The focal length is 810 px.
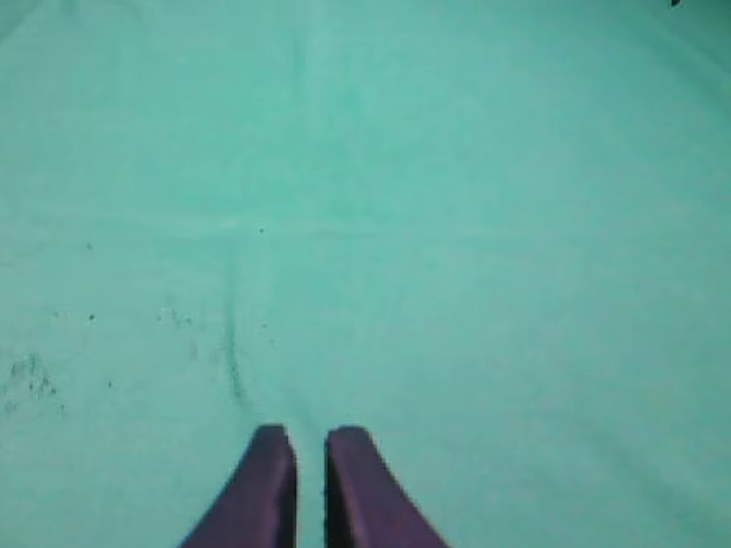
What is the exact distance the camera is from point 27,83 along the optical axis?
0.54m

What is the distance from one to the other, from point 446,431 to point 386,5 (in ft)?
1.39

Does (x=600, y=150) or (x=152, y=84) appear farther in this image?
(x=152, y=84)

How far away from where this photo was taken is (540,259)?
1.252ft

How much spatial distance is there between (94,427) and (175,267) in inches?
3.85

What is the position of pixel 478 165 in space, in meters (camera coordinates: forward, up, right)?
(0.446, 0.060, 0.062)

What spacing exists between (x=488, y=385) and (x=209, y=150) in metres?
0.23

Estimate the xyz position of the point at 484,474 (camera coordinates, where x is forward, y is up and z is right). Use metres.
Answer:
(0.289, -0.070, 0.041)

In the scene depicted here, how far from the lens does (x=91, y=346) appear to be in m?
0.34

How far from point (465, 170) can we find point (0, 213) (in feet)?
0.82

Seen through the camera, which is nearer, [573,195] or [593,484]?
[593,484]

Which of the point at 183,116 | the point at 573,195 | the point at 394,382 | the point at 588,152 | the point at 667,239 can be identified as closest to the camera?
the point at 394,382

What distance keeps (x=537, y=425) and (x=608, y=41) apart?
1.148 feet

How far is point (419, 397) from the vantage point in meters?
0.32

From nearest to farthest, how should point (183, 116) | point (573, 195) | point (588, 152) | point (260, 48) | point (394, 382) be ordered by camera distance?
point (394, 382)
point (573, 195)
point (588, 152)
point (183, 116)
point (260, 48)

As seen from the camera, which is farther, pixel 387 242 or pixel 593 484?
pixel 387 242

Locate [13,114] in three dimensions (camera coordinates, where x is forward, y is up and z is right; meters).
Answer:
(0.508, 0.103, -0.227)

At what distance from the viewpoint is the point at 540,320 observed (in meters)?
0.35

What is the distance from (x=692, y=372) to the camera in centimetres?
32.5

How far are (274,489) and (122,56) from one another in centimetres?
54.0

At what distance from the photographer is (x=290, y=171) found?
445 mm

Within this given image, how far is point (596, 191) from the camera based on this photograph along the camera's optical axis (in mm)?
423

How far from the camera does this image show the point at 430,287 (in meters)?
0.37
